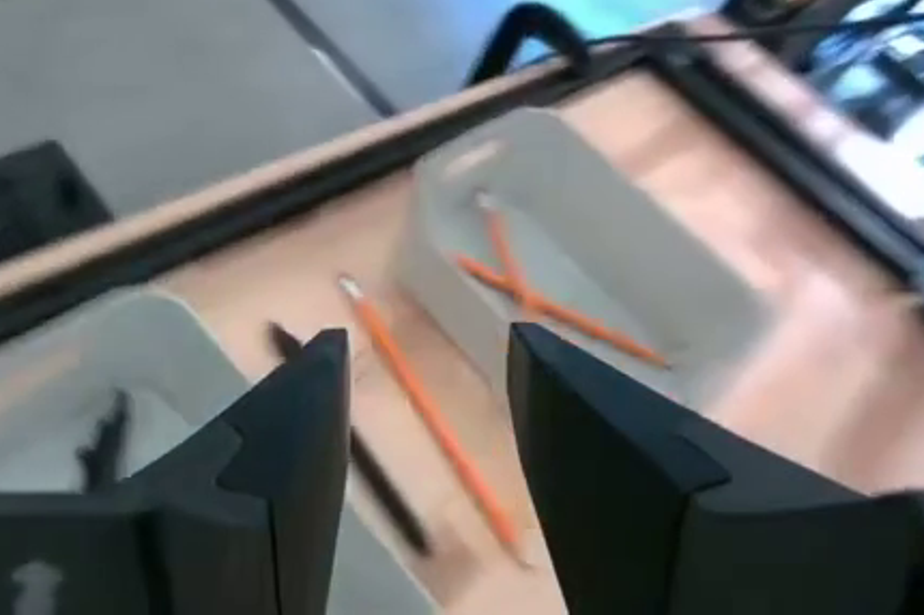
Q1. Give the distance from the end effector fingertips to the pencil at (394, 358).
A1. That's about 295mm.

